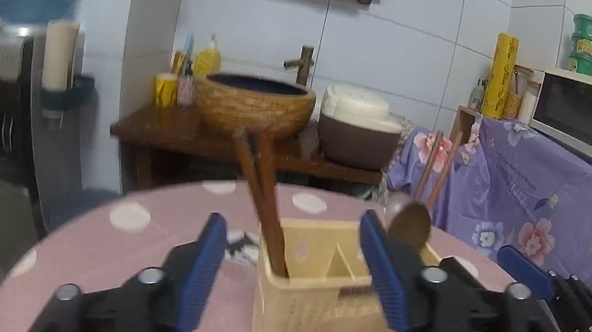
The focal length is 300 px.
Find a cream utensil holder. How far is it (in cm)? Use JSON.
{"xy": [318, 323], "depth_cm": 19.4}
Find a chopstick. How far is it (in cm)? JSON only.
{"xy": [455, 143], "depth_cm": 25.9}
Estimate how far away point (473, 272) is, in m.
0.428
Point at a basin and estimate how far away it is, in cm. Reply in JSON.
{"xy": [231, 101], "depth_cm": 79.2}
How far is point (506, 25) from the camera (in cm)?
113.1
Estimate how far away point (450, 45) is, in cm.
116.8
